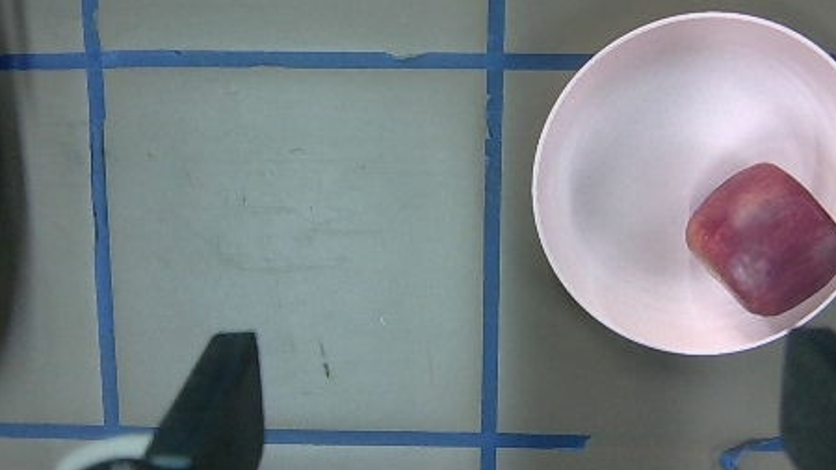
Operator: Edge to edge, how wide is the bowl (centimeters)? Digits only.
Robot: 19.6
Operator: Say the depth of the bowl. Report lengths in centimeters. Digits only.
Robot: 50.7
